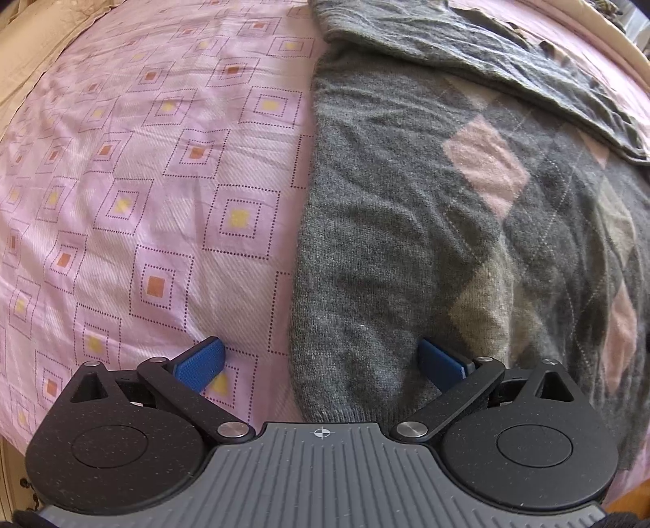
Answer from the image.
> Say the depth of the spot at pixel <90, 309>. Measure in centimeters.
Maybe 13.1 centimeters.
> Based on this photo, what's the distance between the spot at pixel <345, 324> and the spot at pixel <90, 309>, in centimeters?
I get 13.8 centimeters.
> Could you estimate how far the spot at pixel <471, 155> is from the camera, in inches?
Close to 6.2 inches.
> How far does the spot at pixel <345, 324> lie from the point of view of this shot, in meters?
The spot at pixel <345, 324> sits about 0.131 meters away.
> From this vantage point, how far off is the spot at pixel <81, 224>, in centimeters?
Depth: 14.5 centimeters.
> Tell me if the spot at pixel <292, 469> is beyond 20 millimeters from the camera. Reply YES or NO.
YES.
